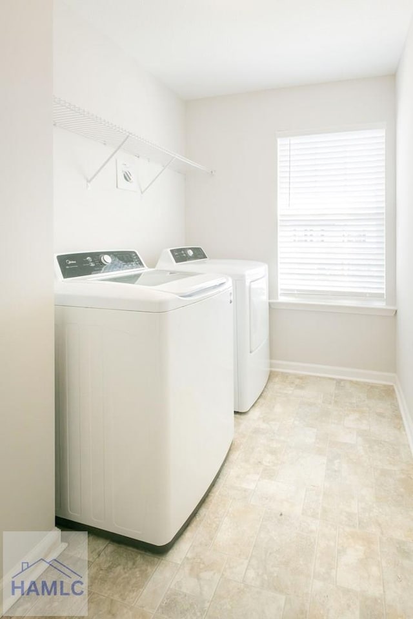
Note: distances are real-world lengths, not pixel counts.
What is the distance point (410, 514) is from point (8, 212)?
1.88 m

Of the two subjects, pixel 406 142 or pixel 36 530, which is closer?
pixel 36 530

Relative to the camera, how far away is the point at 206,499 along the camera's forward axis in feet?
5.84

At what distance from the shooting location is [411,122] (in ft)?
7.61

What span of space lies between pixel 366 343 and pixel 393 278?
0.56 metres

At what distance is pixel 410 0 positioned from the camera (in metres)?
2.06

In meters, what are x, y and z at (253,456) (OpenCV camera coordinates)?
(0.25, 0.77, 2.12)

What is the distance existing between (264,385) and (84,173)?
195cm

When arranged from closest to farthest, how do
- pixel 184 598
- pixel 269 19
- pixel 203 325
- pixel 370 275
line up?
pixel 184 598
pixel 203 325
pixel 269 19
pixel 370 275

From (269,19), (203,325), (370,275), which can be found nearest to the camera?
(203,325)

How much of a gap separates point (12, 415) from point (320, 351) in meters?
2.64

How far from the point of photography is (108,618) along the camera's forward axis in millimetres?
1202

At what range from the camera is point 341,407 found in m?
2.76

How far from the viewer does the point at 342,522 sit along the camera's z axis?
1.62 metres

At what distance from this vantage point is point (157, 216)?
315 centimetres

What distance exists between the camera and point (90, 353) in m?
1.49

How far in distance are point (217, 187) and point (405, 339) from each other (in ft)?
6.43

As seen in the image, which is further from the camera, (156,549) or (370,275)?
(370,275)

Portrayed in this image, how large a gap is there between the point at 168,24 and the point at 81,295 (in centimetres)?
176

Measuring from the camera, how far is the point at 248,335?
8.53 ft

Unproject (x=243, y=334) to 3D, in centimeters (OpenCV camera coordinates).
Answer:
(23, 16, 255)

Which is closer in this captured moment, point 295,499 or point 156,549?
point 156,549

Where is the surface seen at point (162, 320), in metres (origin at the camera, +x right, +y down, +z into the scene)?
(-0.15, 0.04, 1.37)
